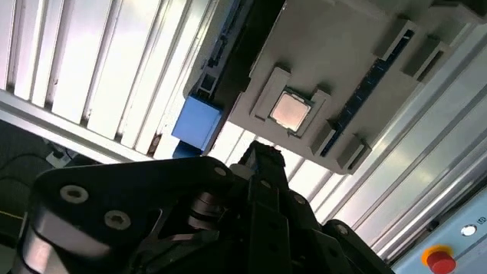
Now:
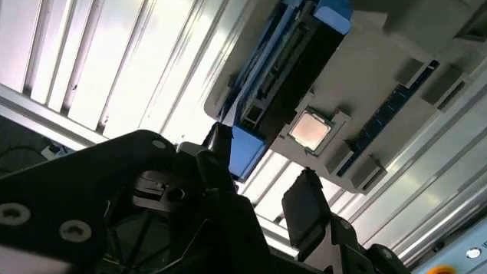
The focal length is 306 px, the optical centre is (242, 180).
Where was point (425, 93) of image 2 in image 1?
[405, 65]
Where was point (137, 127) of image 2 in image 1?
[121, 118]
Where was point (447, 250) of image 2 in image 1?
[442, 229]
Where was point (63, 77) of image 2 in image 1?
[43, 73]
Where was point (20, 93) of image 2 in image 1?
[4, 90]
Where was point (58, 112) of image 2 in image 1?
[42, 107]
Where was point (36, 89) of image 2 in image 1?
[18, 85]
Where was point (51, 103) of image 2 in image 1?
[34, 98]
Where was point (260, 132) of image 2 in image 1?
[216, 101]
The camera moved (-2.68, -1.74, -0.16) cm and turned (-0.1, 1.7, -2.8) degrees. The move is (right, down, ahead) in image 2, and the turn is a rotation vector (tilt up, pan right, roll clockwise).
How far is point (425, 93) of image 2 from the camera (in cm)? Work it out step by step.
In image 1: (405, 65)
Lens distortion: small
Without the rotation = (405, 65) rotated by (0.1, -1.7, 2.8) degrees = (399, 74)
Parallax in x = 399 − 425 = -26 px
Pixels from centre = 399 − 242 = 157 px
Depth = (focal length × move right − pixels from centre × move ahead) / parallax = (306 × (-2.68) − 157 × (-0.16)) / (-26) = (-820.08 − (-25.12)) / (-26) = -794.96 / (-26) = 30.6 cm
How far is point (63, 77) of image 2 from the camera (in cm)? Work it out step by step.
In image 1: (43, 73)
Lens distortion: small
Without the rotation = (43, 73) rotated by (0.1, -1.7, 2.8) degrees = (35, 60)
Parallax in x = 35 − 63 = -28 px
Pixels from centre = 35 − 242 = -207 px
Depth = (focal length × move right − pixels from centre × move ahead) / parallax = (306 × (-2.68) − (-207) × (-0.16)) / (-28) = (-820.08 − 33.12) / (-28) = -853.2 / (-28) = 30.5 cm
